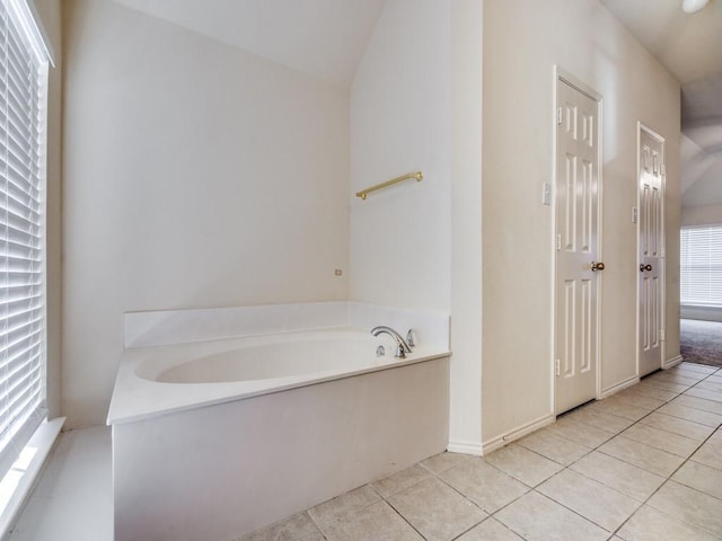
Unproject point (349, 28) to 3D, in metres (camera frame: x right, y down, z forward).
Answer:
(-0.08, -1.58, 2.19)

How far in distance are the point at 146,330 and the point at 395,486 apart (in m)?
1.44

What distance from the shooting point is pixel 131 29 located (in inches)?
68.0

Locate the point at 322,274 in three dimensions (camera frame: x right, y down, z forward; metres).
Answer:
(-0.28, 0.03, 2.37)

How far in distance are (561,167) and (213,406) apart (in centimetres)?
214

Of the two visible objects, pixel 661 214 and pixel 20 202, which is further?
pixel 661 214

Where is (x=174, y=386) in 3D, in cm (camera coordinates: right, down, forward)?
(-64, 40, 115)

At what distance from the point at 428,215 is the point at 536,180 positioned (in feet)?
2.10

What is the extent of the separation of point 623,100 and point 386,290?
7.37 ft

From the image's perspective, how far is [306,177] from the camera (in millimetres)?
2285

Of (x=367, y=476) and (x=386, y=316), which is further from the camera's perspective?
(x=386, y=316)

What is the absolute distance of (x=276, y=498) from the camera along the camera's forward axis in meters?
1.17

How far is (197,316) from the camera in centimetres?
188

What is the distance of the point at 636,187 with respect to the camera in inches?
101

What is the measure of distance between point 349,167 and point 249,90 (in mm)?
803

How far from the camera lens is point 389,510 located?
1.22 meters

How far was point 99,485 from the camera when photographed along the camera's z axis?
1247mm

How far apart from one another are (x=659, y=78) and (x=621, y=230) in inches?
62.1

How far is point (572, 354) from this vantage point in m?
2.04

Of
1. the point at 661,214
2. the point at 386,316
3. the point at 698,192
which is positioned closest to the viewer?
the point at 386,316

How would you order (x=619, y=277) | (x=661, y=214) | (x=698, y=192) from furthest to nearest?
(x=698, y=192)
(x=661, y=214)
(x=619, y=277)

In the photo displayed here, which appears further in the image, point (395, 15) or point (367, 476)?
point (395, 15)

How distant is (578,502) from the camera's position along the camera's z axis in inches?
49.5
